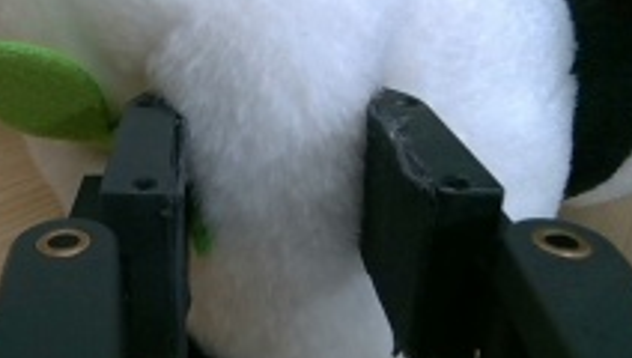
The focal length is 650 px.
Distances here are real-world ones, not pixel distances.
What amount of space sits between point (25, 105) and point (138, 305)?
0.173 feet

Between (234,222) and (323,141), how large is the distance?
0.059 feet

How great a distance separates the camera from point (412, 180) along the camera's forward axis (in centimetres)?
8.2

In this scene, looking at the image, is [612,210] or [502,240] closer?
[502,240]

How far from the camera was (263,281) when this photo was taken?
0.334ft

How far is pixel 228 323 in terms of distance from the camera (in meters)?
0.10

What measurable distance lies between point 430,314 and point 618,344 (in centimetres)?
2.5

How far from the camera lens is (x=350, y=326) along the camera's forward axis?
0.11m

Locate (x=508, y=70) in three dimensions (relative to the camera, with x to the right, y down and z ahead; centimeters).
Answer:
(3.1, -1.8, 11.1)

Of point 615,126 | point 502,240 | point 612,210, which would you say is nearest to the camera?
point 502,240

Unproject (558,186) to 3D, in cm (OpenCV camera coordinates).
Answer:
(4.2, 0.1, 12.4)

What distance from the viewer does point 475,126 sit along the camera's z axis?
108 millimetres

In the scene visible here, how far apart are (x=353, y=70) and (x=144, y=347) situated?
0.05m

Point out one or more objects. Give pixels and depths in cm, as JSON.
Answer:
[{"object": "green felt leaf", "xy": [13, 88], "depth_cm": 10.5}]

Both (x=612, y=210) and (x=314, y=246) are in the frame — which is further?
(x=612, y=210)

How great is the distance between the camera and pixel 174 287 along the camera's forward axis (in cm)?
7.9

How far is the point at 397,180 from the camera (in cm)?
8.6

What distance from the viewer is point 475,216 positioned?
0.08 meters
